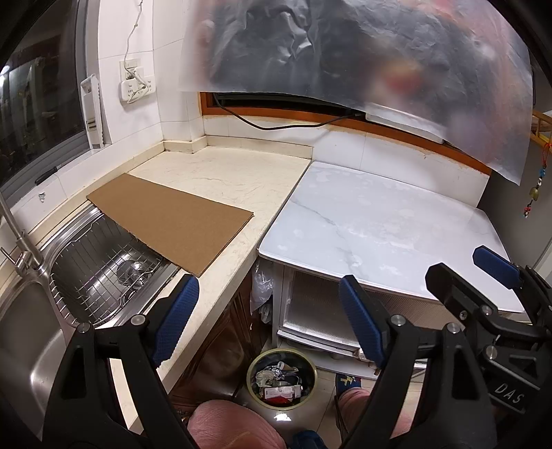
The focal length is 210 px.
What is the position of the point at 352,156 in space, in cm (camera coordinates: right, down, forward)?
(25.7, -19.9, 63.2)

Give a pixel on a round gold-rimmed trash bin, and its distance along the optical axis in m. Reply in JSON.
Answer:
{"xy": [282, 378], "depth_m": 0.708}

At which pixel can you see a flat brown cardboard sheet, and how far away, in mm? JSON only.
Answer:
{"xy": [168, 223], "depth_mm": 428}

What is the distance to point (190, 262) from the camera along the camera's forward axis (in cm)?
34.7

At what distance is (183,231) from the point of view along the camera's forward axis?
0.41 m

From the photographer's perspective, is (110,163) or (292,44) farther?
(110,163)

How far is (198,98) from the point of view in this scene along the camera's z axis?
2.302 feet

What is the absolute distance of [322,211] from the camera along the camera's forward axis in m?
0.48

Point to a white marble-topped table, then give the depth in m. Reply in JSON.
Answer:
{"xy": [379, 223], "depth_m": 0.446}

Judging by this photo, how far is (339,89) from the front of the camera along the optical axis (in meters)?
0.49

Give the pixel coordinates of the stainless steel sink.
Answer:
[68, 275]

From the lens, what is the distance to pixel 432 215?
1.555 feet

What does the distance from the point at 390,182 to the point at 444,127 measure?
262mm

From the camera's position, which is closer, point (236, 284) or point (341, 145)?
point (236, 284)

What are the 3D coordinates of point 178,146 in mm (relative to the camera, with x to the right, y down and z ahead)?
(-383, -296, 788)

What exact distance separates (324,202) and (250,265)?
0.786 feet

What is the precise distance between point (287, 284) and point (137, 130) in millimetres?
790

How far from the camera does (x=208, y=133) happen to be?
80.5 centimetres

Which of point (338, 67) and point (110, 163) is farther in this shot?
point (110, 163)

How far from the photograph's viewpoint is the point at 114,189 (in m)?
0.56

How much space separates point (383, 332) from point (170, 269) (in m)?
0.35

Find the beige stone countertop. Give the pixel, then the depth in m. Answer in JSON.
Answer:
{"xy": [238, 180], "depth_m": 0.589}
